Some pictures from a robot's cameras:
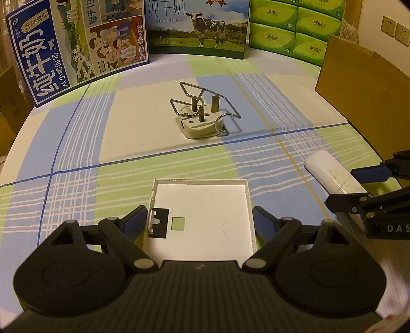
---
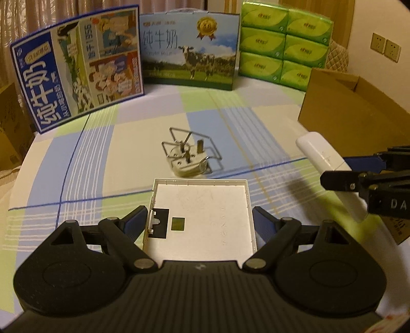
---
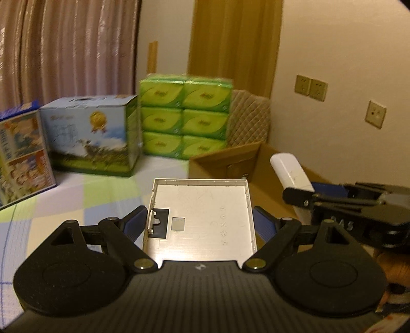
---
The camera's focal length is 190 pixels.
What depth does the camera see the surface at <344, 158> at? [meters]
Looks like 0.655 metres.

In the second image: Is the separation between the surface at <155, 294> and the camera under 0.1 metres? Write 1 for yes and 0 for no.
1

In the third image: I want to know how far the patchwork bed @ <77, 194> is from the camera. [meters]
I'd say 0.405 metres.

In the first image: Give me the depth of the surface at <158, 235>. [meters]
The surface at <158, 235> sits about 0.142 metres away.

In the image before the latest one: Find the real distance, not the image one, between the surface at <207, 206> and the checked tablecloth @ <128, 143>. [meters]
Looks like 0.208 metres.

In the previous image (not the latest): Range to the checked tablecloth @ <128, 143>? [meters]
About 0.307 metres from the camera.

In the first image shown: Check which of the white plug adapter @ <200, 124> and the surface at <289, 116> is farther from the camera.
Probably the surface at <289, 116>.

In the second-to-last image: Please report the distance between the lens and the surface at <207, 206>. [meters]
Its depth is about 0.158 metres.

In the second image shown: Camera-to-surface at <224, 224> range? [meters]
Roughly 0.147 metres.

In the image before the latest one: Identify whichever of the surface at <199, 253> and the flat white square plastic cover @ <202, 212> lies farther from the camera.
It would be the flat white square plastic cover @ <202, 212>.

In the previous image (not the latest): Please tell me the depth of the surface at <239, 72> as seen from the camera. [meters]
0.538 metres from the camera.

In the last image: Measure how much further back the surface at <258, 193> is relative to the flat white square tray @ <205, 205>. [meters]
I'd say 0.334 metres.

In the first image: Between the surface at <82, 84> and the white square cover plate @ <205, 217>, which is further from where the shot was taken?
The surface at <82, 84> is deeper.

